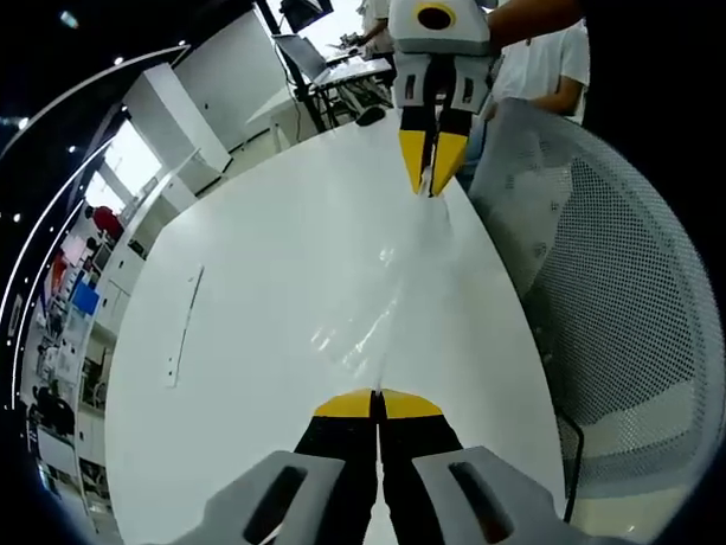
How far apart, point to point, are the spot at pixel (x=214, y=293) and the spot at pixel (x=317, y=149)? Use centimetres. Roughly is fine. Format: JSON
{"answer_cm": 47}
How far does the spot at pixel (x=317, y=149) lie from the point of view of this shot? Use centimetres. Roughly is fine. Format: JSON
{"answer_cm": 64}
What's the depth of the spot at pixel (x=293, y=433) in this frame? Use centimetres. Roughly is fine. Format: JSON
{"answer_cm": 24}
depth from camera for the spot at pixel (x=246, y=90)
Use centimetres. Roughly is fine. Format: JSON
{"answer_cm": 312}
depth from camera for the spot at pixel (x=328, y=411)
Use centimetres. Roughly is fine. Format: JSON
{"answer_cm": 9}
